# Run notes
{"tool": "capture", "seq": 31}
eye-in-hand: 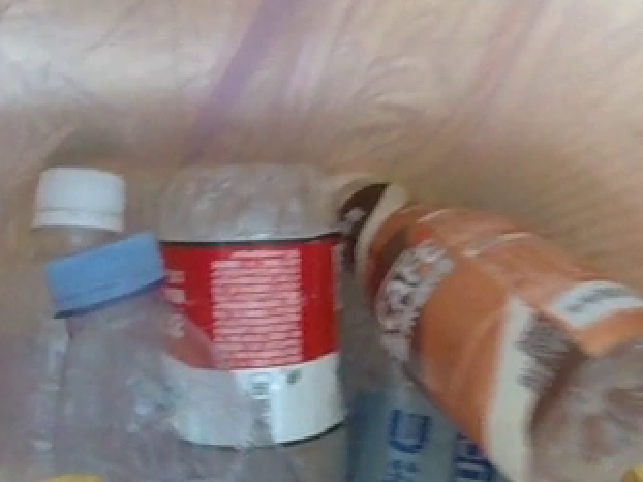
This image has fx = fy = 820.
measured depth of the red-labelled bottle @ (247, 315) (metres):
0.255
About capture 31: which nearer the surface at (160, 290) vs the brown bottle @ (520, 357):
brown bottle @ (520, 357)
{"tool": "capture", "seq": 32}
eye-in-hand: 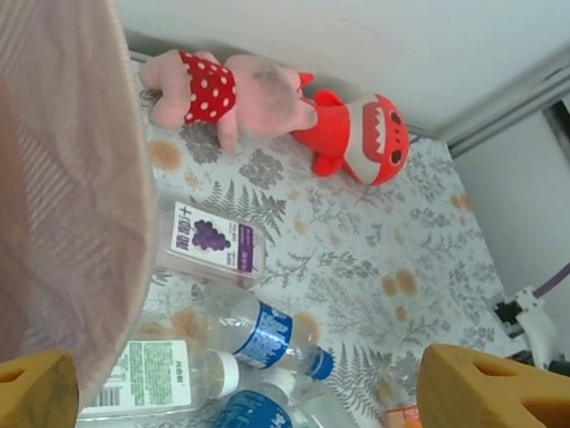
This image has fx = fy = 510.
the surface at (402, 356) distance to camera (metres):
0.671
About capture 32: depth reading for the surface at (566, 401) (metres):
0.076
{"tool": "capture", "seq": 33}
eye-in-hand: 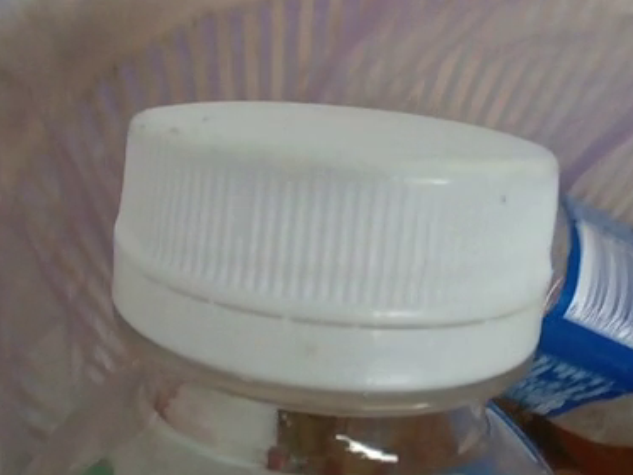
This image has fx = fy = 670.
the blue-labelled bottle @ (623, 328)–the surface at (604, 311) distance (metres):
0.007
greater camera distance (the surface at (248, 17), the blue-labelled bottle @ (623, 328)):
blue-labelled bottle @ (623, 328)
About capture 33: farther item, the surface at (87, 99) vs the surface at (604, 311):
surface at (604, 311)
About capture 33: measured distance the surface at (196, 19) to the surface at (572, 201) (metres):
0.098
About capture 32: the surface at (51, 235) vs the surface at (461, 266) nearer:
surface at (51, 235)
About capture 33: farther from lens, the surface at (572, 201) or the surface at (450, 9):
surface at (572, 201)
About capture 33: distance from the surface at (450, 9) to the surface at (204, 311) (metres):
0.111
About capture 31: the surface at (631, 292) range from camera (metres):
0.200
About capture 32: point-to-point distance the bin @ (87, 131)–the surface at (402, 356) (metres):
0.575
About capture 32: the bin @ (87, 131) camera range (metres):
0.182
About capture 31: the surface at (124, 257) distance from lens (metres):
0.223
